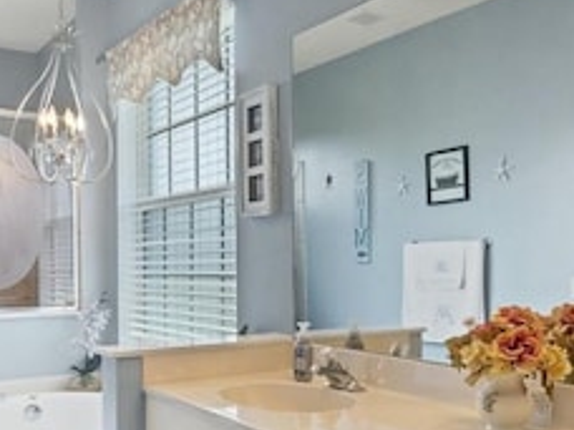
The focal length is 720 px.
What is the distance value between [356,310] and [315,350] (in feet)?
0.64

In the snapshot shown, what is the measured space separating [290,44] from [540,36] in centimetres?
100

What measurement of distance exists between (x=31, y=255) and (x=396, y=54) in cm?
309

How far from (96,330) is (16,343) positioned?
0.52m

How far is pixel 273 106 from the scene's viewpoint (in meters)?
2.59

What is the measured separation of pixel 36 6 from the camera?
433 centimetres

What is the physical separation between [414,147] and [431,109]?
12cm

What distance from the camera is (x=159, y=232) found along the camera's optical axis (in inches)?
141

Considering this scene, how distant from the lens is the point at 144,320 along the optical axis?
367 centimetres

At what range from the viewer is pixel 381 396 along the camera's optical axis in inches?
77.2

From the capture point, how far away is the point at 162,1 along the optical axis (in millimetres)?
3399

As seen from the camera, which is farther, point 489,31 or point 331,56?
point 331,56

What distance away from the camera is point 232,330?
2880 millimetres

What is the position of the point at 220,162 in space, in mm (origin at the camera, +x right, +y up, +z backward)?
(-280, 216, -3065)

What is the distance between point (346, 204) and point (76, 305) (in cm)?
238

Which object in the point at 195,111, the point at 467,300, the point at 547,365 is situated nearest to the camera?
the point at 547,365

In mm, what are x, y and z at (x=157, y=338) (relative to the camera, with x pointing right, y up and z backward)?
(-641, -620, -3529)

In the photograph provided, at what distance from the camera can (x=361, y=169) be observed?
2.18 meters

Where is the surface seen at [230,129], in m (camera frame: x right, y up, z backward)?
(-0.22, 0.33, -2.89)

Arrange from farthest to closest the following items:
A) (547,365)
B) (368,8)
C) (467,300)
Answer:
(368,8) → (467,300) → (547,365)

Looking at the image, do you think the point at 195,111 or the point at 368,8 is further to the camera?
the point at 195,111

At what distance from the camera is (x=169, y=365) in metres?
2.23

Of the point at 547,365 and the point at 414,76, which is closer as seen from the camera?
the point at 547,365
